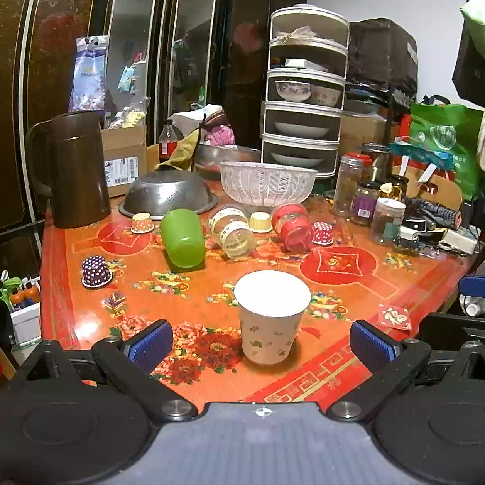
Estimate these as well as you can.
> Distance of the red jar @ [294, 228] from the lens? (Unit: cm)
47.5 centimeters
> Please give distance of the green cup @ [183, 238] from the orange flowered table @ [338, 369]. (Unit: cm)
27.5 centimeters
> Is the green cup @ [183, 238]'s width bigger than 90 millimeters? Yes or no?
no
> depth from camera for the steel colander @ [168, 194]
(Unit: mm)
612 millimeters
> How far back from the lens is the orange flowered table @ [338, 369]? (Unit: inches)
11.3 inches
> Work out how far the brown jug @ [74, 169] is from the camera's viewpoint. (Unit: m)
0.504 meters
